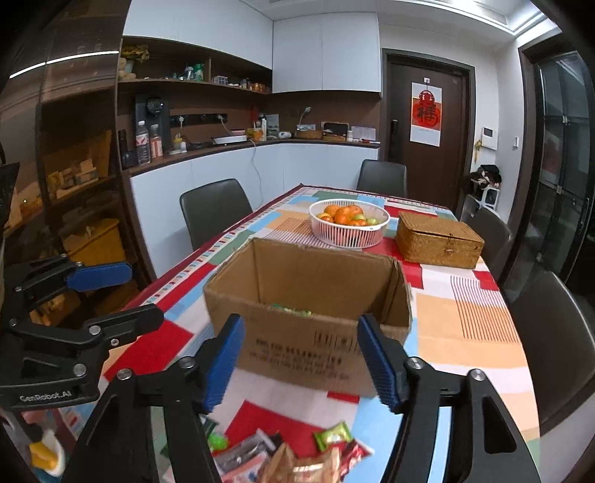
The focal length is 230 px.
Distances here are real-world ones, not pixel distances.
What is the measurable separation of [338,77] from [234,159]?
1.19 meters

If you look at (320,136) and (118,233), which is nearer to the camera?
(118,233)

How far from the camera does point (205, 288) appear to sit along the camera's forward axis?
24.6 cm

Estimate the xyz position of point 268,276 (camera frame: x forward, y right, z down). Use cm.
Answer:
(38.9, -5.5, 3.6)

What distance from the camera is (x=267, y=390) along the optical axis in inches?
11.25

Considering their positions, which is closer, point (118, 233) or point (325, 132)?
point (118, 233)

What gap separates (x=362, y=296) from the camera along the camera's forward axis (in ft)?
1.17

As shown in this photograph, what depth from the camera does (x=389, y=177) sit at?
1607mm

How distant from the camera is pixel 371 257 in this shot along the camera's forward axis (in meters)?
0.32

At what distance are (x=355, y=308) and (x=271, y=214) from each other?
59.4 cm

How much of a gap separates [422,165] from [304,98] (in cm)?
142.3

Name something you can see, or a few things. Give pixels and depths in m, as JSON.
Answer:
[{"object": "closed woven box", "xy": [438, 242], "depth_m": 0.533}, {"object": "open cardboard box", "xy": [308, 316], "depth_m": 0.213}, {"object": "white basket", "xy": [349, 236], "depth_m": 0.616}]

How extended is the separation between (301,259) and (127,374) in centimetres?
30.2

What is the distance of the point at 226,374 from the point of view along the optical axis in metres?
0.09

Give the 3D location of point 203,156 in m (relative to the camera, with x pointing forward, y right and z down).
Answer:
(1.156, -0.562, -0.574)

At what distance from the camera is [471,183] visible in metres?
1.75

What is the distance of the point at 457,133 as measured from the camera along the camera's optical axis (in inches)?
67.51

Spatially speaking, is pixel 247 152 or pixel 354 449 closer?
pixel 354 449
